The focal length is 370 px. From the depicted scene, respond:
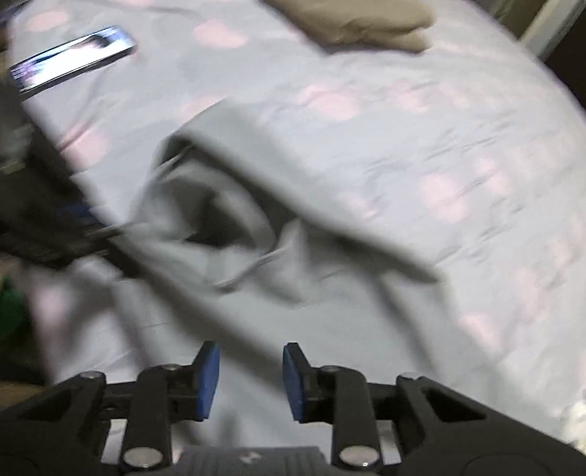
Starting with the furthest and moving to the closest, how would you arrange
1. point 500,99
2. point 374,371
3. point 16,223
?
point 500,99 > point 374,371 > point 16,223

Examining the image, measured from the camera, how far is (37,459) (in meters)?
0.044

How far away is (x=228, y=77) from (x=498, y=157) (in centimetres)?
44.7

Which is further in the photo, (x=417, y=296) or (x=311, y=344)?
(x=417, y=296)

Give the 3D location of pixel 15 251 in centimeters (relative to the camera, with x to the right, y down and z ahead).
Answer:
(-11.8, 0.4, 12.6)

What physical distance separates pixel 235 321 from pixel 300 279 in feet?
0.218

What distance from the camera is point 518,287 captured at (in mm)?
409

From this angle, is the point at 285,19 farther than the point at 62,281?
Yes

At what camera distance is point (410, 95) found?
53.8cm

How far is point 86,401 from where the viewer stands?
0.068 m

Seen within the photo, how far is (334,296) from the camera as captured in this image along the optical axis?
310mm

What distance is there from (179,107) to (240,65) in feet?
0.386

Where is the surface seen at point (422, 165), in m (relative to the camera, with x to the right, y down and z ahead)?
(0.167, -0.094, 0.449)

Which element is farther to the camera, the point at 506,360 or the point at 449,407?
the point at 506,360

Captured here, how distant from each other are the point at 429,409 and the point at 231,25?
1.877 feet

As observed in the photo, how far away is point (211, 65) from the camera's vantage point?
0.428 meters

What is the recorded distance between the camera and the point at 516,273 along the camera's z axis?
1.377 ft

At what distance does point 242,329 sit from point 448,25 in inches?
42.04

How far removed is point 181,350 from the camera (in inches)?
9.82

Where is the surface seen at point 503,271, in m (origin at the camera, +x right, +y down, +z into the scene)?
(0.267, 0.038, 0.411)

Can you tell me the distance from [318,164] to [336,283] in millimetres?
134

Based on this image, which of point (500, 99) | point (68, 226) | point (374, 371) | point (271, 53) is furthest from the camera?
point (500, 99)

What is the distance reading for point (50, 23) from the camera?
41.6 cm
